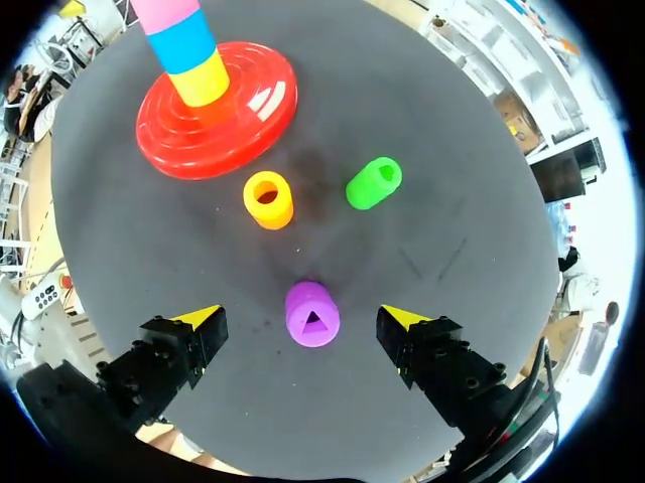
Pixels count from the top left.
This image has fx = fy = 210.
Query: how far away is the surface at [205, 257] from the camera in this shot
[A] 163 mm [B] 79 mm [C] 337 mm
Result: A
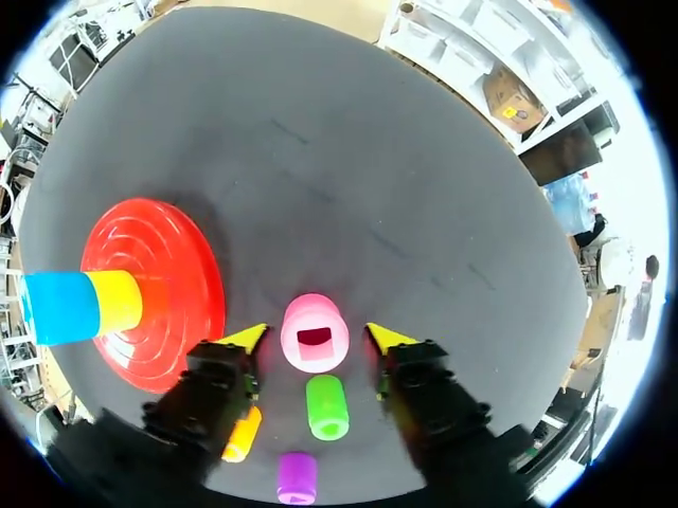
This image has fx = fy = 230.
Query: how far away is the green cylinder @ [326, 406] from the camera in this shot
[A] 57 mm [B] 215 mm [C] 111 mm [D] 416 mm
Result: C
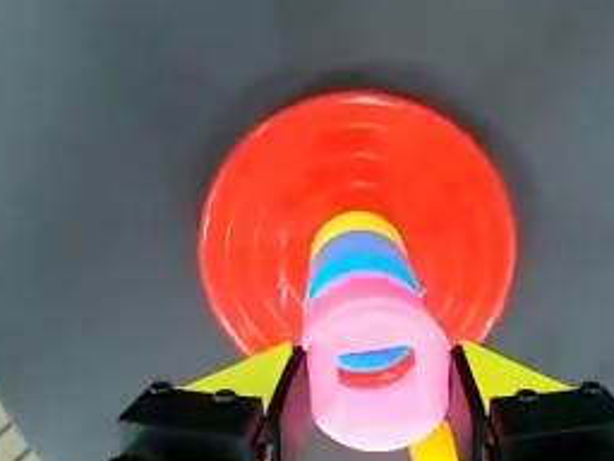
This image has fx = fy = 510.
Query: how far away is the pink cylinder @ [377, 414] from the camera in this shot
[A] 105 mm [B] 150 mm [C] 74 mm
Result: A
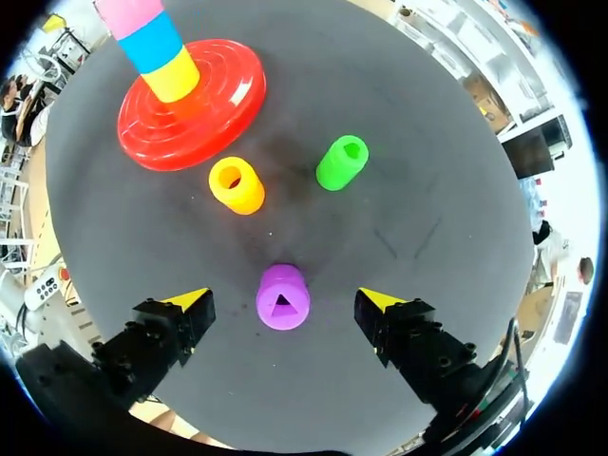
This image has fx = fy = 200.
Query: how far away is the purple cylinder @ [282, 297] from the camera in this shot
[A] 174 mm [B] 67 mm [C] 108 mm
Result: C
